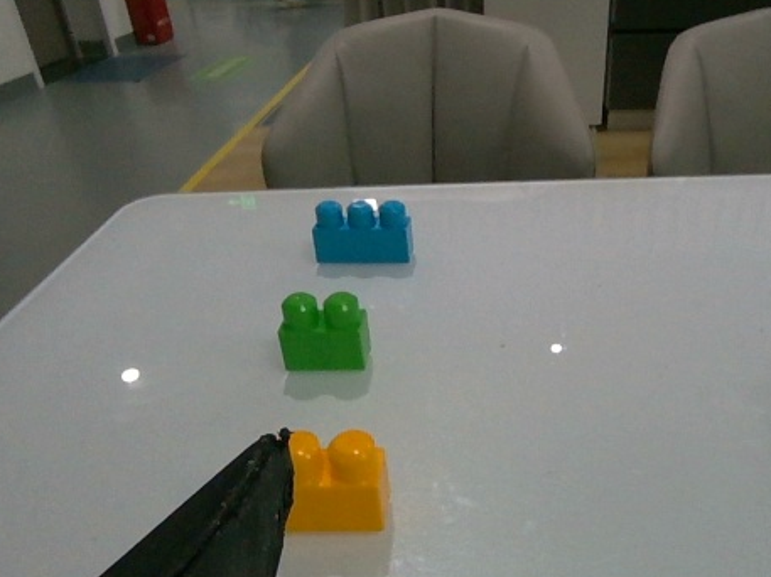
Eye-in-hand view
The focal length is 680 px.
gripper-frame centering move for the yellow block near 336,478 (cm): 9.2 to the left; 21.6 down
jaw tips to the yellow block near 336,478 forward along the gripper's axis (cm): 19.5
